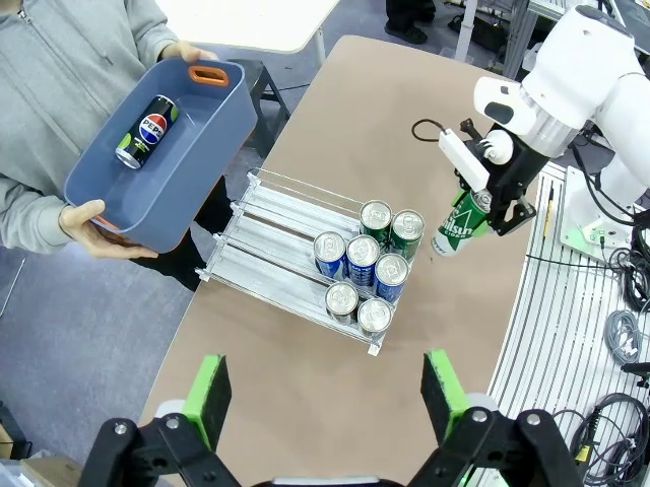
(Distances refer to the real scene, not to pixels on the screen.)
Quick check: how far is pixel [187, 290] from pixel [89, 88]? A rough figure will do. -> 1291 millimetres
Estimate how far from the lens pixel [201, 354] is. A rough figure will do. -> 663 millimetres
What's the depth of pixel [239, 465] in this frame? A rough figure will do. -> 585 millimetres
how far away is pixel [89, 88] from the camera in this shot
A rough figure will do. -> 473 millimetres
How much further from the camera does pixel [94, 428] appear to be than pixel [46, 108]? A rough figure will do. -> 1010 millimetres
Give me the range from the camera to pixel [18, 350]. A rough figure will do. -> 1593 millimetres
Camera-to-pixel [187, 290] range? A rough figure will do. -> 1644 millimetres
